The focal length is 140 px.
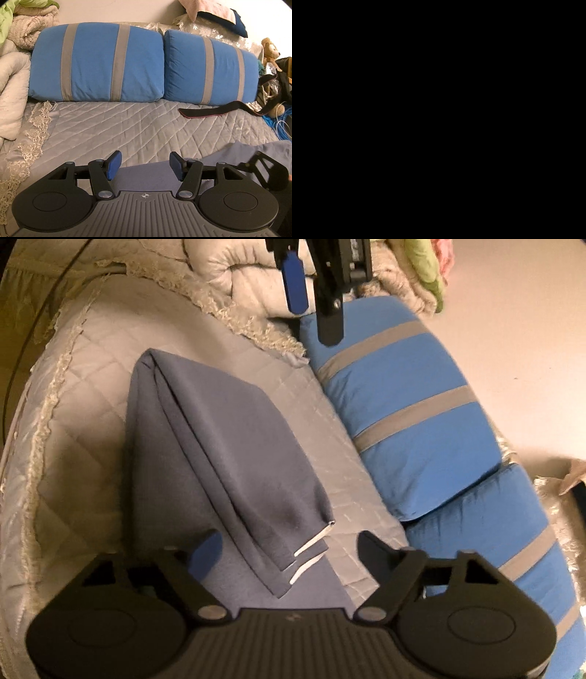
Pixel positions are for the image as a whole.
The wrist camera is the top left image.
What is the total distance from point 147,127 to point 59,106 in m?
0.37

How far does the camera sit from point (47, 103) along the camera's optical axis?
0.44 m

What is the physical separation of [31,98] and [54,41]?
0.29 meters

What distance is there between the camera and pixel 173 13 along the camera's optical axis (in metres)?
0.65

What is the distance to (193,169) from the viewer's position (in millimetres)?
89

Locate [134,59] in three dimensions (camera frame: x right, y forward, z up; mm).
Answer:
(-38, 481, 242)

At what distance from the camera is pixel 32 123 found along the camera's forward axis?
1.162 ft

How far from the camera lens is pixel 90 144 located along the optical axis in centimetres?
35.4

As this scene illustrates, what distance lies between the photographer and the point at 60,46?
386 mm

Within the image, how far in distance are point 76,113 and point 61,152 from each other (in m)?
0.19

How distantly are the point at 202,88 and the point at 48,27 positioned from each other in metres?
0.76

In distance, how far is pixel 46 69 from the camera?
39.5 cm

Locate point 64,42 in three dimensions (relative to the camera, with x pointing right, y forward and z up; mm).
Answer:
(-309, 388, 306)

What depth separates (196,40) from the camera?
0.50 m

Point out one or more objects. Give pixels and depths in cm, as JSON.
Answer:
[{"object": "quilted bed", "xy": [113, 127], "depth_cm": 42.2}]

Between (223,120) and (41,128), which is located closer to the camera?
(41,128)

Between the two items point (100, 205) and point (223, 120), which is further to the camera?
point (223, 120)

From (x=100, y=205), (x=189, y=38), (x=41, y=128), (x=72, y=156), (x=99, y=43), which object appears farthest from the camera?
(x=189, y=38)
